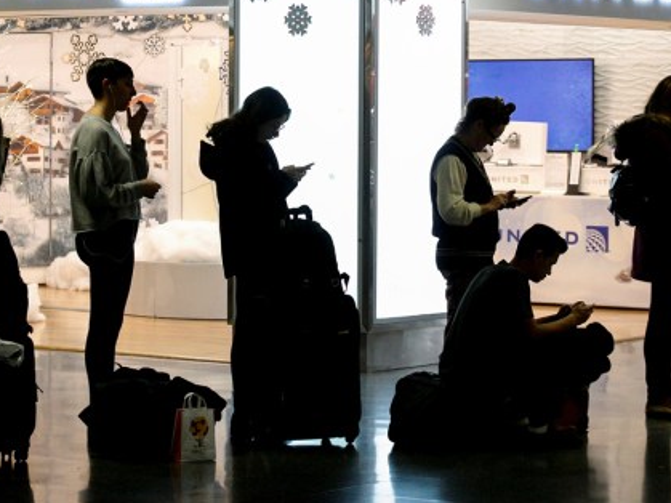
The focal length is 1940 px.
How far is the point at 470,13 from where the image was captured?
37.7 ft

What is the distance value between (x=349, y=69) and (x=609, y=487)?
3.99m

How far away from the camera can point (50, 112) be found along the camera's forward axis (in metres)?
15.7

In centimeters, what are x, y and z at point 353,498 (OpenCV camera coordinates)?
(6, 89, 701)

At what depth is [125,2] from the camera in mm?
11625

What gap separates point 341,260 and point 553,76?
17.0 feet

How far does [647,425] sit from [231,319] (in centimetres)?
295

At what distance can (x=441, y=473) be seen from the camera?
7.55 m

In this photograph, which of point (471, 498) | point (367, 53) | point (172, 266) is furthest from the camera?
point (172, 266)

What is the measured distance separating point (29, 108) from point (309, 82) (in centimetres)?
552

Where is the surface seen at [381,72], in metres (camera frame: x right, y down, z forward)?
(0.26, -0.98, 10.66)

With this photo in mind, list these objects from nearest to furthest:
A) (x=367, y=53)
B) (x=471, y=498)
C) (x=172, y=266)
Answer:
1. (x=471, y=498)
2. (x=367, y=53)
3. (x=172, y=266)

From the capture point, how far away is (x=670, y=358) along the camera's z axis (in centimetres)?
906

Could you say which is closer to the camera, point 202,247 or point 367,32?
point 367,32

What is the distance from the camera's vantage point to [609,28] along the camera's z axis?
14483 mm

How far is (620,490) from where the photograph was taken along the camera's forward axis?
284 inches

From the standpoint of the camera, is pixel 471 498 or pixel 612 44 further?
pixel 612 44

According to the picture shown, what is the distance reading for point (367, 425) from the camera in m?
8.78

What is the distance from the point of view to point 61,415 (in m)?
8.98

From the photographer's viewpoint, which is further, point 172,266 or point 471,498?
point 172,266

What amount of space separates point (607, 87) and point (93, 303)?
7825 millimetres

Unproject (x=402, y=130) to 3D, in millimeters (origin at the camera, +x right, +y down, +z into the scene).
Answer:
(374, -673, 10808)

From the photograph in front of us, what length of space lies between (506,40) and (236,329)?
820 cm
